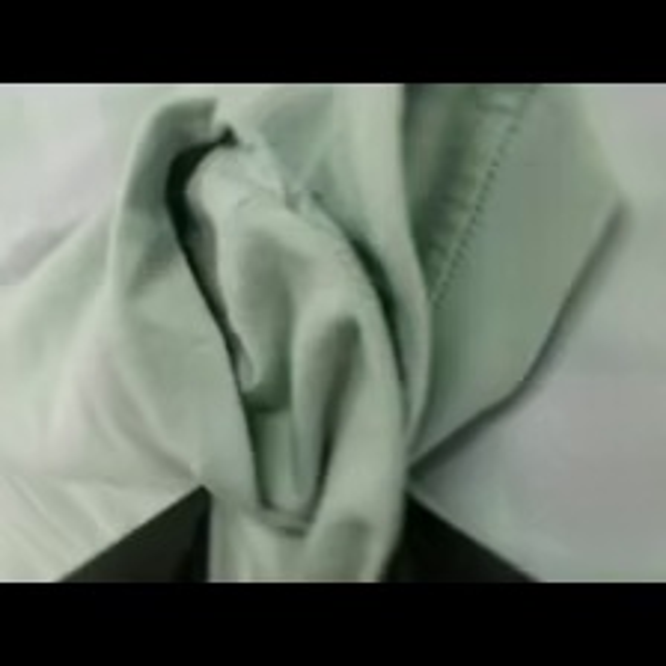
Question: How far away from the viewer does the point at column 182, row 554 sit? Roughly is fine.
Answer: The distance between the lens and the point at column 182, row 554 is 6 inches.

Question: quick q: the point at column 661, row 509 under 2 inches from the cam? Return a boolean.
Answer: false

